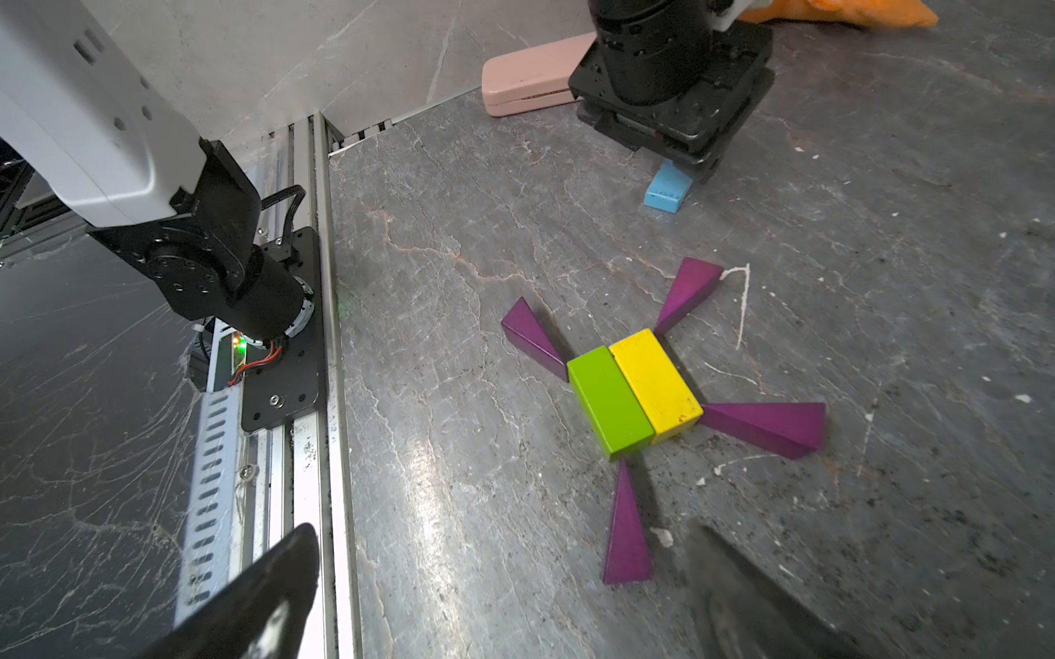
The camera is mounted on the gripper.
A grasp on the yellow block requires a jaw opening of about 0.030 m.
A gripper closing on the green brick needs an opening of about 0.031 m.
